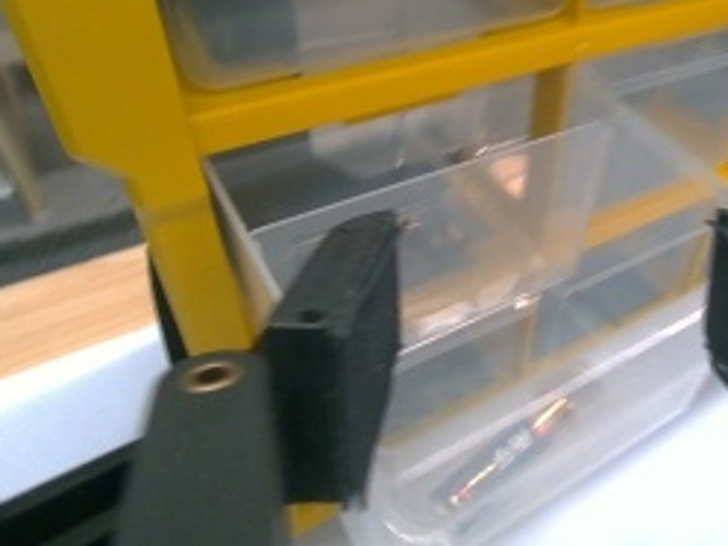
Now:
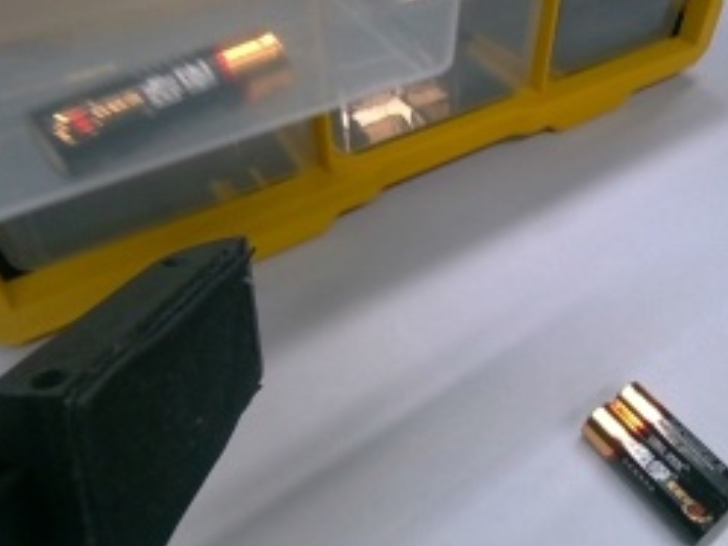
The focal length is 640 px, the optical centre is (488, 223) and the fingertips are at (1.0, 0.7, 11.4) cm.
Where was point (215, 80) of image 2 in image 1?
[532, 439]
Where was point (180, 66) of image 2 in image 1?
[511, 436]
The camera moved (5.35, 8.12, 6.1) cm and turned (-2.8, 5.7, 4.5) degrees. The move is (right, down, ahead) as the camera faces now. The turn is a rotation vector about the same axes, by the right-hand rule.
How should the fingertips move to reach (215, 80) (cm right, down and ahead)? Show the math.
Same point in image 1: (532, 439)
Lens distortion: small
Without the rotation = (532, 439) rotated by (2.8, -5.7, -4.5) degrees = (483, 403)
Disparity in y = 403 − 80 = 323 px
Pixels from centre = 403 − 223 = 180 px
Depth = (focal length × move down − pixels from centre × move ahead) / disparity = (640 × 8.12 − 180 × 6.1) / 323 = (5196.8 − 1098) / 323 = 4098.8 / 323 = 12.7 cm
Right of the camera = (x − centre x) × depth / focal length = (215 − 488) × 12.7 / 640 = -5.4 cm
Down from the camera = (y − centre y) × depth / focal length = (80 − 223) × 12.7 / 640 = -2.8 cm
Offset = (right, down, depth) − fingertips = (-5.4, -2.8, 12.7) − (1.0, 0.7, 11.4) = (-6.4, -3.5, 1.3) cm
Between the fingers? no
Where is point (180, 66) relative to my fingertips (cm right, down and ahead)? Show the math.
Same point in image 1: (511, 436)
Lens distortion: small
Without the rotation = (511, 436) rotated by (2.8, -5.7, -4.5) degrees = (463, 402)
Disparity in y = 402 − 66 = 336 px
Pixels from centre = 402 − 223 = 179 px
Depth = (focal length × move down − pixels from centre × move ahead) / disparity = (640 × 8.12 − 179 × 6.1) / 336 = (5196.8 − 1091.9) / 336 = 4104.9 / 336 = 12.2 cm
Right of the camera = (x − centre x) × depth / focal length = (180 − 488) × 12.2 / 640 = -5.9 cm
Down from the camera = (y − centre y) × depth / focal length = (66 − 223) × 12.2 / 640 = -3.0 cm
Offset = (right, down, depth) − fingertips = (-5.9, -3.0, 12.2) − (1.0, 0.7, 11.4) = (-6.9, -3.7, 0.8) cm
Between the fingers? no
